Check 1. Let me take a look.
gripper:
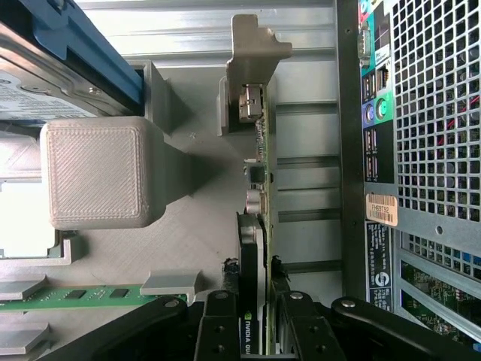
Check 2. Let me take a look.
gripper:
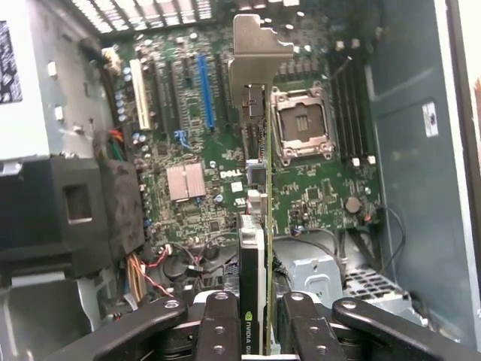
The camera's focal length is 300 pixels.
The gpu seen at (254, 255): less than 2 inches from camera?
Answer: No.
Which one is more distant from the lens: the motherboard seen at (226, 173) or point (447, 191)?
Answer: The motherboard seen at (226, 173).
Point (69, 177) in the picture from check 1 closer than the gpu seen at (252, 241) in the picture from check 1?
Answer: Yes.
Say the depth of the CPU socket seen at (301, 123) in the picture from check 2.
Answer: 14.9 inches.
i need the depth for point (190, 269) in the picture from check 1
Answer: 8.5 inches.
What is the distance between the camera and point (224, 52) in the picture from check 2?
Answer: 14.9 inches.
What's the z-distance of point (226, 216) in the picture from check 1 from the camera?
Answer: 8.5 inches.
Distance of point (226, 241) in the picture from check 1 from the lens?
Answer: 8.6 inches.
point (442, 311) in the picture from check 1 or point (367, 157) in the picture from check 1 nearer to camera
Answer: Point (442, 311) in the picture from check 1.
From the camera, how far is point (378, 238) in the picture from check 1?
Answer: 8.1 inches.
